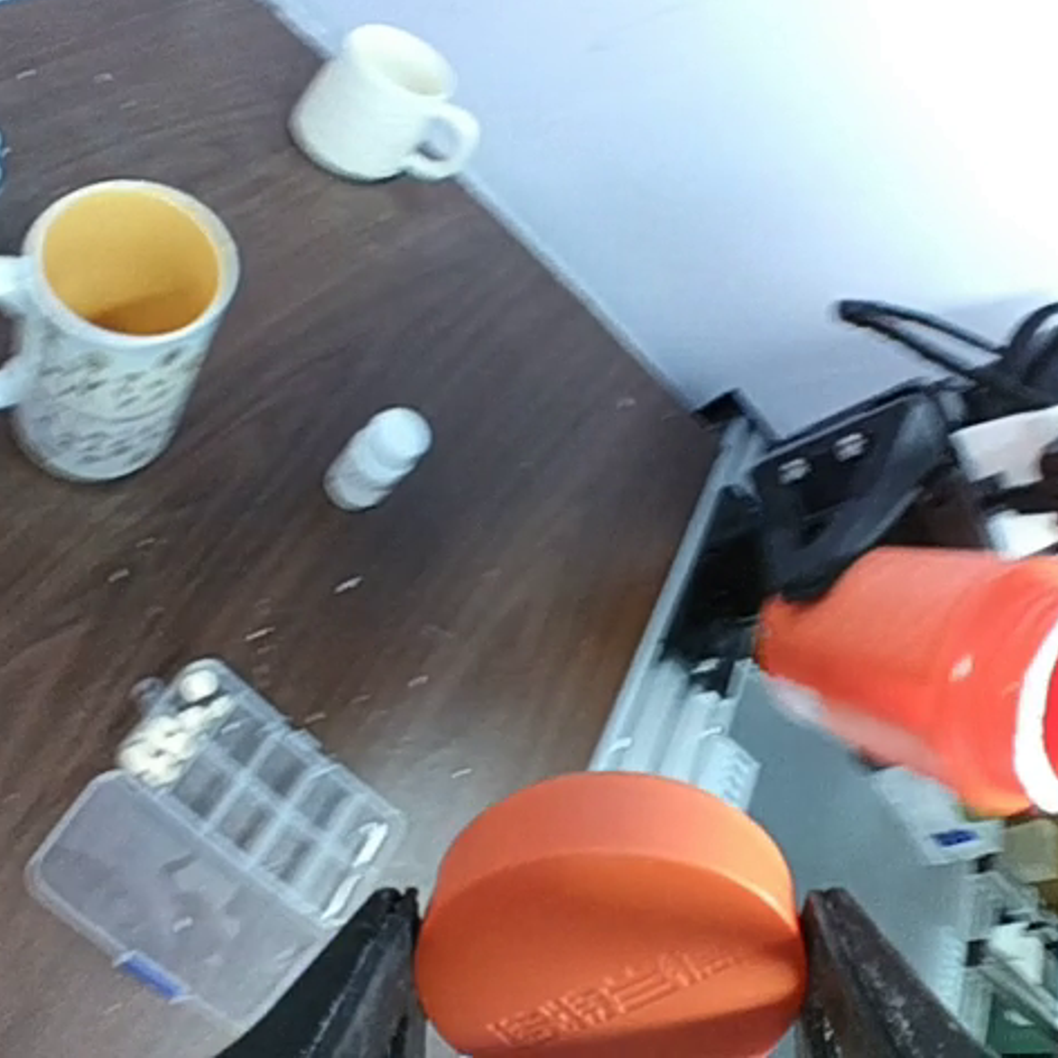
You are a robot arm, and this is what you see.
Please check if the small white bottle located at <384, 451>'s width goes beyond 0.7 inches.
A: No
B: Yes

B: Yes

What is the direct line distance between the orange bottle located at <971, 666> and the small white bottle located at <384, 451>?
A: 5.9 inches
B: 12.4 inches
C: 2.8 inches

B: 12.4 inches

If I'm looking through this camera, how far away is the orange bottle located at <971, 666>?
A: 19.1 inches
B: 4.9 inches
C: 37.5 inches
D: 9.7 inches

B: 4.9 inches

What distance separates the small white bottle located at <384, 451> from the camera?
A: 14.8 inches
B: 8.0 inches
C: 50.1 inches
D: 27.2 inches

A: 14.8 inches

